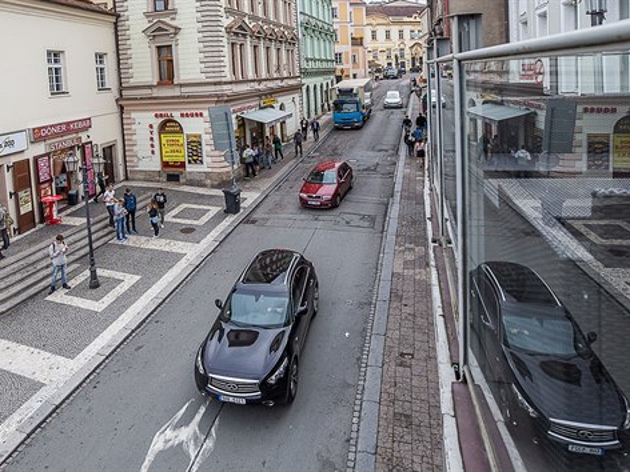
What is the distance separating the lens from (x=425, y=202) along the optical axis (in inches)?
923

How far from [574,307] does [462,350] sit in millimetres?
2390

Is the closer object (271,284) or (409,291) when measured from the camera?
(271,284)

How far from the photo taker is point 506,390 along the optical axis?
9.71 feet

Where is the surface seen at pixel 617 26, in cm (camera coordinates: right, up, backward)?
(71, 49, -143)

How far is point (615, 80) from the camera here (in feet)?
5.99

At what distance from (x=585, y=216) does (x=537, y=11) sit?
2055 cm

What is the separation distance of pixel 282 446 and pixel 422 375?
3.27 metres

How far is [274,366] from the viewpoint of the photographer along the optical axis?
10501 mm

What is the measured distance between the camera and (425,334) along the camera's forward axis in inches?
525

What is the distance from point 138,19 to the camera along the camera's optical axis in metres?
28.2

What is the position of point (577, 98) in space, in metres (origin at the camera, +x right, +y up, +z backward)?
(0.89, 0.47, -2.08)

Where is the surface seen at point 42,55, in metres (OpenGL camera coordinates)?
(-10.25, 6.79, -22.48)

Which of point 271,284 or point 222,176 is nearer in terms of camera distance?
point 271,284

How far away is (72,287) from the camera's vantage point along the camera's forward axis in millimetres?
17164

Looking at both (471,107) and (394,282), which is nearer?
(471,107)

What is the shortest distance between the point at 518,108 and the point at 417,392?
29.7ft

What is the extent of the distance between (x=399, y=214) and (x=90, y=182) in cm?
1325

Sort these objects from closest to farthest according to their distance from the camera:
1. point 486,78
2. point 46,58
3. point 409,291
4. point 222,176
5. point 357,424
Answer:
point 486,78 → point 357,424 → point 409,291 → point 46,58 → point 222,176

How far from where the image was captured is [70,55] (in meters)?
24.6

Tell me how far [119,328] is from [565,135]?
1363 centimetres

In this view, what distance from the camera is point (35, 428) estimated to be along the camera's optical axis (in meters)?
10.5

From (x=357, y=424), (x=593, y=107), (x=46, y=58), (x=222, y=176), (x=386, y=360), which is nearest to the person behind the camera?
(x=593, y=107)
